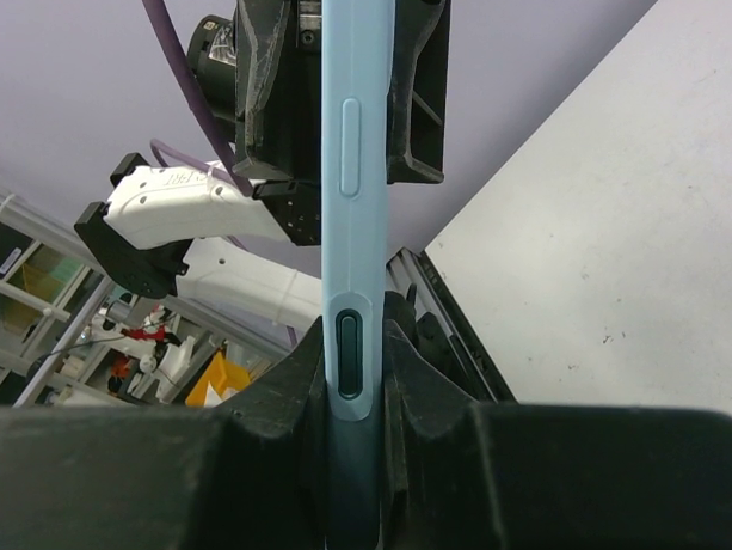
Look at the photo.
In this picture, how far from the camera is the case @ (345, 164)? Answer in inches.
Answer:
about 3.3in
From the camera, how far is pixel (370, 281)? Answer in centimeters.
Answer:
about 8.8cm
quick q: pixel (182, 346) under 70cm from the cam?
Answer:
nope
